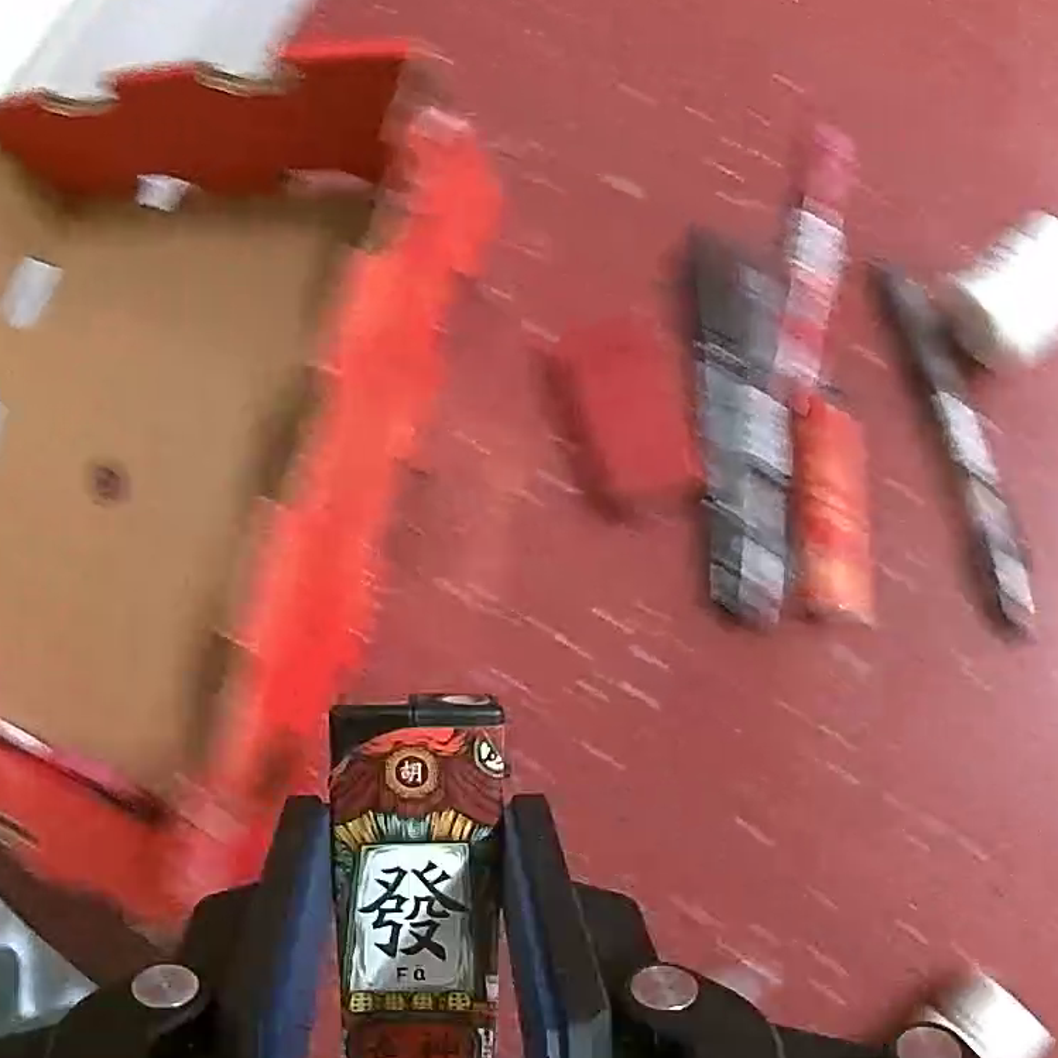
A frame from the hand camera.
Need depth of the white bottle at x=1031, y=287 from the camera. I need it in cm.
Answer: Close to 22.0 cm.
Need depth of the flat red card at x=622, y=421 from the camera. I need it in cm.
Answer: Close to 28.5 cm.
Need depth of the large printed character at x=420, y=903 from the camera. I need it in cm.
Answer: Close to 11.1 cm.
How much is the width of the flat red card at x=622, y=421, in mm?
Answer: Something like 46 mm.
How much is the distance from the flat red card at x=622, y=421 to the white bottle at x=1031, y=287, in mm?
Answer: It comes to 153 mm.
